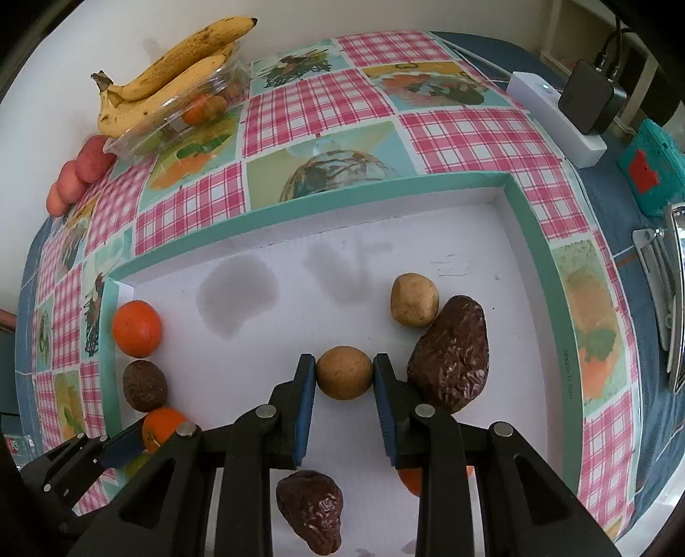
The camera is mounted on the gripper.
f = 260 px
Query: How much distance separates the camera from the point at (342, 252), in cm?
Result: 14.7 centimeters
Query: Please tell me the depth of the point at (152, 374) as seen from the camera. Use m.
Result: 0.127 meters
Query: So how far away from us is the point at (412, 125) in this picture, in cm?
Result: 15.9 centimeters
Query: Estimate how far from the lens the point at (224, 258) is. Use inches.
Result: 6.2 inches
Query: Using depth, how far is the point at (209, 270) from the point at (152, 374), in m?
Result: 0.079 meters
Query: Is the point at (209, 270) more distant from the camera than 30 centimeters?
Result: No
